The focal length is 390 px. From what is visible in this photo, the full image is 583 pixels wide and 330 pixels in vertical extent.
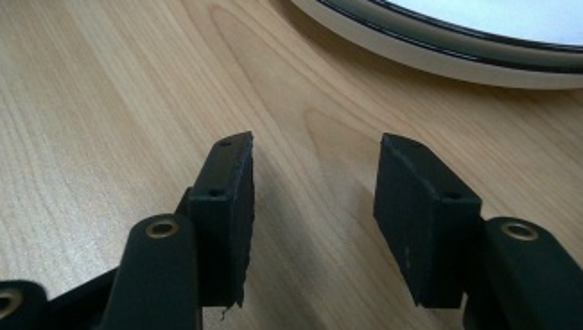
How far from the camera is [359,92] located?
0.428 ft

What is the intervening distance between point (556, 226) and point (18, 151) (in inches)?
6.30

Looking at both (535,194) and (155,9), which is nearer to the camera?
(535,194)

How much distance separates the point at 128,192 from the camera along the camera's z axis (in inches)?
4.40

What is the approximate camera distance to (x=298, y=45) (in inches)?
5.47

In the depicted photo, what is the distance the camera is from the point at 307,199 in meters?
0.113

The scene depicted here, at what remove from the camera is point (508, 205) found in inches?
4.51

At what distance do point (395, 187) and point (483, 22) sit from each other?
7.9 cm

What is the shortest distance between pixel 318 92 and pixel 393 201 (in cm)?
5.5

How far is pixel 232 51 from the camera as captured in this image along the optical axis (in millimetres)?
137

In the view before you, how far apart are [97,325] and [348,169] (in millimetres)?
77

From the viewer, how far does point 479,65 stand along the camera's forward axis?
97 millimetres

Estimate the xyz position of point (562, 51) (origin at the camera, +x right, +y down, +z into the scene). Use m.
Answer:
(0.061, -0.026, 0.088)

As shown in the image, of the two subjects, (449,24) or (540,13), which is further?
(540,13)

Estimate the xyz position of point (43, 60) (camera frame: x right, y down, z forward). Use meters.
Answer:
(-0.088, -0.037, 0.132)

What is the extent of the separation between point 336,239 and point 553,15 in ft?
0.341

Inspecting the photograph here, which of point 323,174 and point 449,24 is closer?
point 449,24

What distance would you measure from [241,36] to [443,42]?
7.4 cm

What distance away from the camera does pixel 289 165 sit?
0.117 meters

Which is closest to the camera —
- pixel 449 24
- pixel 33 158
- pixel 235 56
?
pixel 449 24

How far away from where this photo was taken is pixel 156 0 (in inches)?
5.78

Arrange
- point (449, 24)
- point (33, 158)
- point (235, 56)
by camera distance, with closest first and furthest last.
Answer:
point (449, 24), point (33, 158), point (235, 56)

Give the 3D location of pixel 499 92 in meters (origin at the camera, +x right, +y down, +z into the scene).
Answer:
(0.070, -0.025, 0.133)
